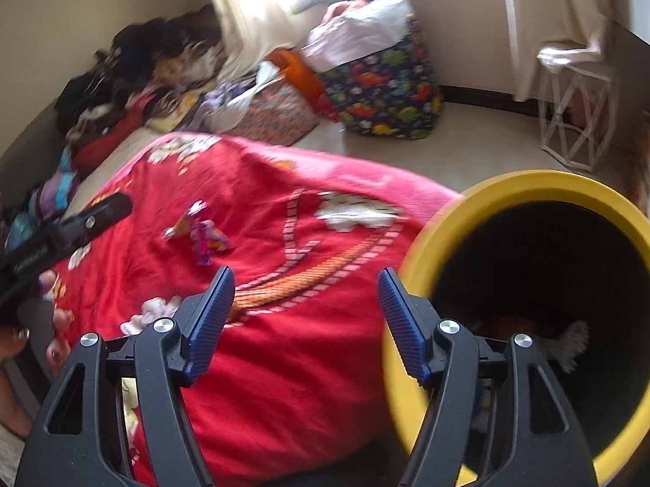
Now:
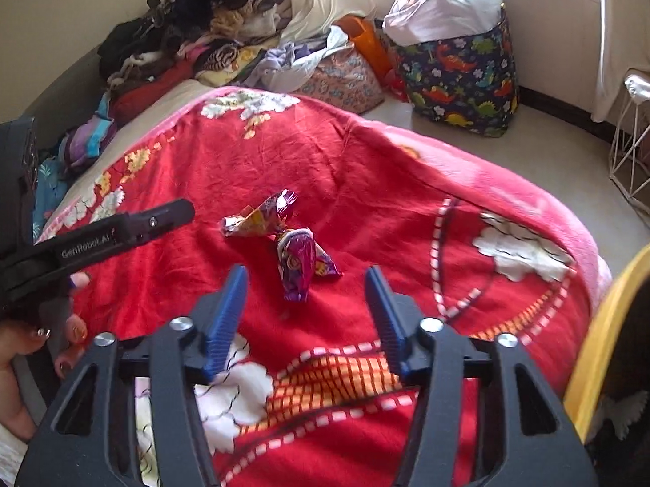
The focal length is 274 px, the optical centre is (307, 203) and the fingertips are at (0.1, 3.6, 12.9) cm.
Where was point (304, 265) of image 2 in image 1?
[201, 243]
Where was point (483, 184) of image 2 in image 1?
[335, 174]
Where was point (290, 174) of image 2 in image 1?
[206, 194]
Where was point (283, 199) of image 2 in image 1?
[195, 207]
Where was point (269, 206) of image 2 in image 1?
[188, 214]
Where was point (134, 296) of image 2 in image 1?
[110, 290]
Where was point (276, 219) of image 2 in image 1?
[192, 220]
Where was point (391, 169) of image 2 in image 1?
[265, 177]
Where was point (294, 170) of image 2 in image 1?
[209, 191]
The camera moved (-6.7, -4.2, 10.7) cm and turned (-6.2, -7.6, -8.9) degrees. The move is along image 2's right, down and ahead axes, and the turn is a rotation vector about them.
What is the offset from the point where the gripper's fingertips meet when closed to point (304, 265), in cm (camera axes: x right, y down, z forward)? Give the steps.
In image 1: (201, 243)
Lens distortion: small
Without the rotation = (201, 243) rotated by (6.2, 7.6, 8.9) degrees = (239, 199)
Disparity in y = 199 - 265 = -66 px
Pixels from centre = 199 - 203 = -4 px
Depth = (focal length * move down - pixels from centre * move ahead) / disparity = (274 * (-4.2) - (-4) * 10.7) / (-66) = (-1150.8 - (-42.8)) / (-66) = -1108 / (-66) = 16.8 cm
Right of the camera = (x - centre x) * depth / focal length = (304 - 307) * 16.8 / 274 = -0.2 cm
Down from the camera = (y - centre y) * depth / focal length = (265 - 203) * 16.8 / 274 = 3.8 cm
From the fingertips = (right, down, depth) - fingertips = (-0.2, 3.8, 16.8) - (0.1, 3.6, 12.9) = (-0.3, 0.2, 3.9) cm
If I closed now, would that point be between the fingertips? no
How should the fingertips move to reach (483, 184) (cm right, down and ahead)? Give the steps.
In image 1: (335, 174)
Lens distortion: too large to triangulate
Estimated depth ~ 19.4 cm
Right of the camera ~ 14.8 cm
Down from the camera ~ -1.6 cm
From the fingertips = (right, down, depth) - fingertips = (14.8, -1.6, 19.4) - (0.1, 3.6, 12.9) = (14.7, -5.2, 6.5) cm
If I closed now, would that point be between the fingertips? no
